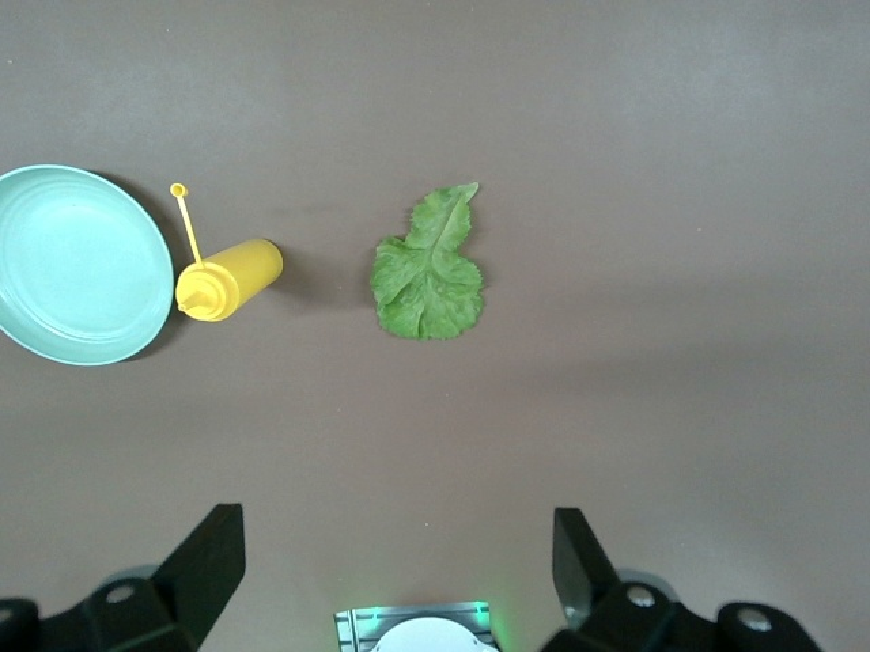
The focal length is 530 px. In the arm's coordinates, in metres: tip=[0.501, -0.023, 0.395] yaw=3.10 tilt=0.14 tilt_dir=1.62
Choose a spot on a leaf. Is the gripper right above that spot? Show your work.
Leaf: at (427, 288)
Going straight down, the gripper lands at: (419, 290)
Error right in the image ~ 0.009 m
Error up in the image ~ 0.002 m
Image right, in the arm's axes = (cos(yaw), sin(yaw)) = (cos(3.10), sin(3.10)) = (-0.999, 0.042)
Image up, in the arm's axes = (-sin(yaw), cos(yaw)) = (-0.042, -0.999)
Move = error right * image right + error up * image up = 0.009 * (-0.999, 0.042) + 0.002 * (-0.042, -0.999) = (-0.009, -0.002) m
New position = tip + move = (0.501, -0.023) + (-0.009, -0.002) = (0.492, -0.025) m
Distance to move = sqrt((-0.009)**2 + (-0.002)**2) = 0.009 m
Lined up (within 0.02 m)? 0.009 < 0.02, so yes
